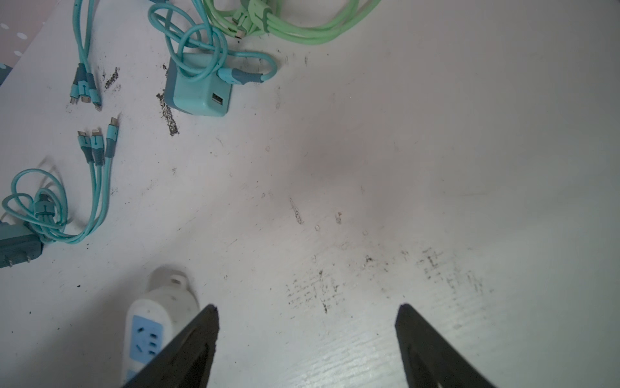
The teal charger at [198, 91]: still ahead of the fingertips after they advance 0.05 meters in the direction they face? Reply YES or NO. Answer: YES
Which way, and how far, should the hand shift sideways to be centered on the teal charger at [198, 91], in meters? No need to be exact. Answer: For the teal charger at [198, 91]: 0.08 meters left.
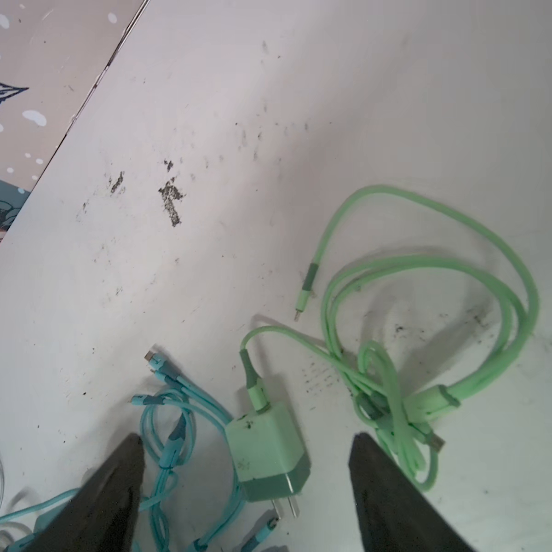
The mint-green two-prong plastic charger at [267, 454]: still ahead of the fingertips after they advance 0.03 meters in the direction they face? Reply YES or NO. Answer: YES
